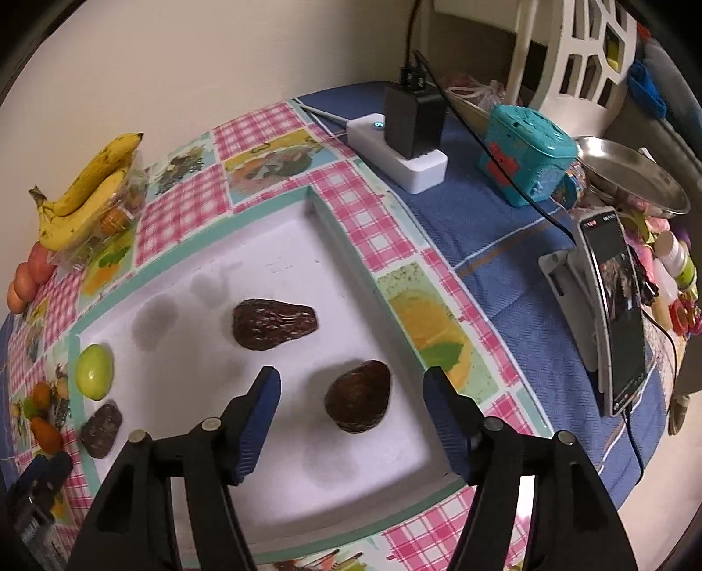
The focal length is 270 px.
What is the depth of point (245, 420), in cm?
7.2
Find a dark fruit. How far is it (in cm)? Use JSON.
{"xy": [356, 399], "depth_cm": 13.1}
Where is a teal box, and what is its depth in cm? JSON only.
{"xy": [535, 151], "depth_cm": 16.1}
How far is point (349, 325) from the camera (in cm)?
17.8
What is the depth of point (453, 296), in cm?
18.6
